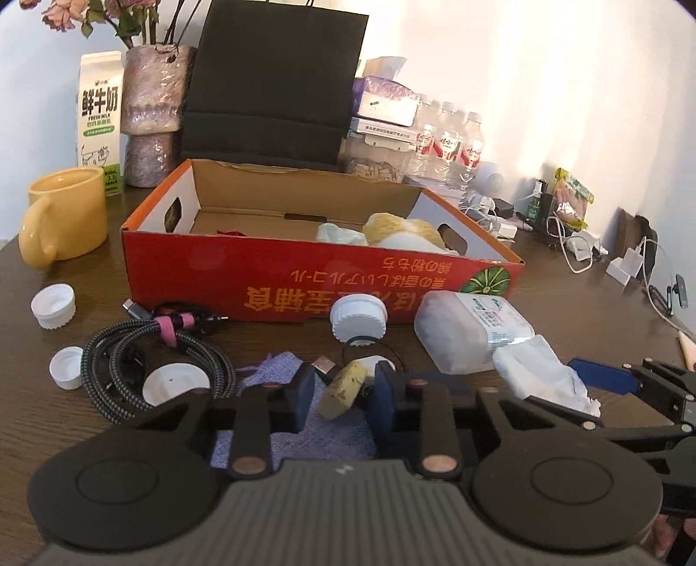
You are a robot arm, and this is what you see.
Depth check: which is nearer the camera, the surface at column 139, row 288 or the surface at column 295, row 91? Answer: surface at column 139, row 288
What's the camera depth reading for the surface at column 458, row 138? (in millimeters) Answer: 599
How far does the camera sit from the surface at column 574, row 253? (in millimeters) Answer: 656
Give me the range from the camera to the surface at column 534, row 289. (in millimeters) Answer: 414
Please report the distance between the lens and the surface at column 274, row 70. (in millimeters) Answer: 404
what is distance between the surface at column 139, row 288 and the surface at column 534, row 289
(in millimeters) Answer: 472
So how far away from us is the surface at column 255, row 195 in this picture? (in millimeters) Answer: 402
